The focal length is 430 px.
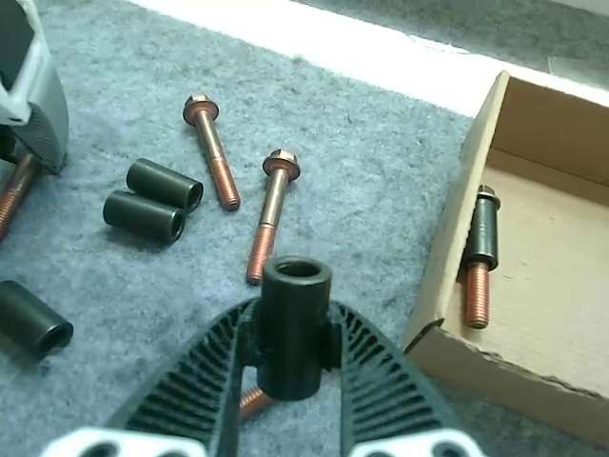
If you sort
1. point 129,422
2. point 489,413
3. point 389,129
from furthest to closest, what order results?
point 389,129
point 489,413
point 129,422

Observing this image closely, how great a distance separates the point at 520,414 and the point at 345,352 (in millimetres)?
121

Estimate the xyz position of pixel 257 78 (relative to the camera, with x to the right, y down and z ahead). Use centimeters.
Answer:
(-3.8, -10.0, 28.4)

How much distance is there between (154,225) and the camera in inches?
7.98

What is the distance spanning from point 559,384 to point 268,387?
96 millimetres

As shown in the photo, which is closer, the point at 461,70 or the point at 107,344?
the point at 107,344

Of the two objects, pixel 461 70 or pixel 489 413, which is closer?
pixel 489 413

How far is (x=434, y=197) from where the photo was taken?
0.795 feet

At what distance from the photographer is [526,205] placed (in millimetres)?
242

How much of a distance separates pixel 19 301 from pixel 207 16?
0.238 m

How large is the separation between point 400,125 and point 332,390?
16.8 cm

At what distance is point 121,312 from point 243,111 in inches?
5.49

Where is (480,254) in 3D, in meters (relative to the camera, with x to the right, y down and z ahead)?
(0.077, 0.012, 0.201)

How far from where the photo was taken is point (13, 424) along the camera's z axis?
0.163 meters

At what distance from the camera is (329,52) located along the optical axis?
12.06 inches

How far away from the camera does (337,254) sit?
21.6cm

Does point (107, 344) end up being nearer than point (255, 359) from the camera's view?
No

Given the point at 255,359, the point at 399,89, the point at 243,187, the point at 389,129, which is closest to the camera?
the point at 255,359

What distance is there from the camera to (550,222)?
0.777 feet

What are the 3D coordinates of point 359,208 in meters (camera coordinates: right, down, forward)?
(0.024, -0.012, 0.233)

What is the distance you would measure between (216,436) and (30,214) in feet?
0.617

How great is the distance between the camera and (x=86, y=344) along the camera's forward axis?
182 mm

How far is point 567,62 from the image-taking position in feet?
1.063
